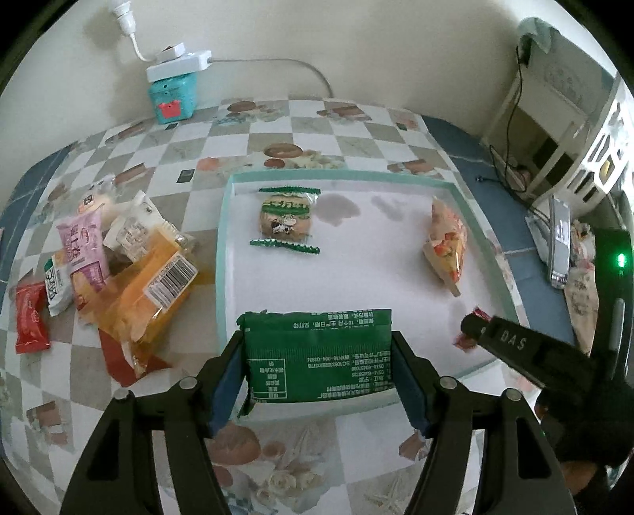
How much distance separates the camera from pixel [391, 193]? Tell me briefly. Pixel [391, 193] appears at a camera distance of 28.7 cm.
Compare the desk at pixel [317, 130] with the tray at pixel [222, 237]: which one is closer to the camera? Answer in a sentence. In this photo, of the desk at pixel [317, 130] and the tray at pixel [222, 237], the one closer to the camera is the tray.
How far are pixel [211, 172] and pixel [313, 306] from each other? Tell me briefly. As the crow flies, pixel [211, 172] to pixel [313, 306] is 21.1 cm.
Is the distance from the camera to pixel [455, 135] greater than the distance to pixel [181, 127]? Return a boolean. True
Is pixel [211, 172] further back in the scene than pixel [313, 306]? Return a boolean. True
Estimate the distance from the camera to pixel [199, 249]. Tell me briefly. The depth of pixel [199, 249] is 21.7 cm.
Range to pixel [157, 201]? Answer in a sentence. By my estimate, pixel [157, 201] is 23.8 cm from the camera.
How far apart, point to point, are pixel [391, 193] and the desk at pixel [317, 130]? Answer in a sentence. Pixel [391, 193] and the desk at pixel [317, 130] sit about 16.4 cm from each other.
